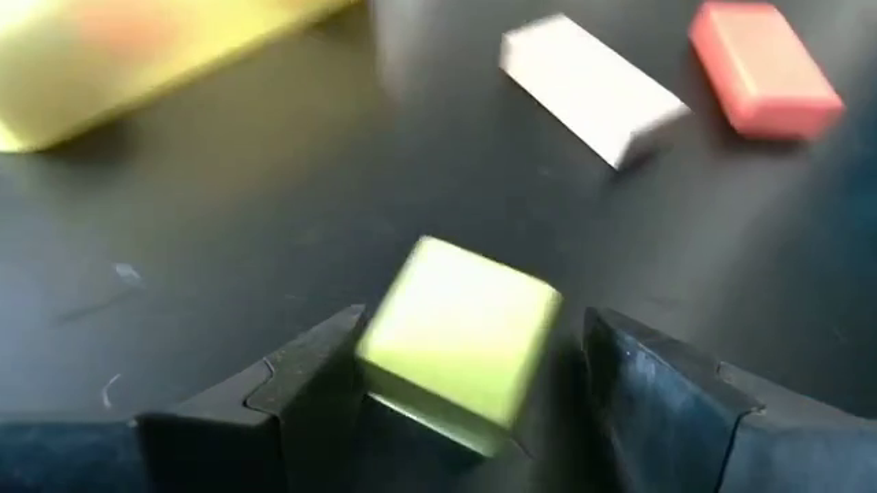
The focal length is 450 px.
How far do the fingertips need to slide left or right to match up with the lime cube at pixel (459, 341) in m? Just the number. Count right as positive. -0.006
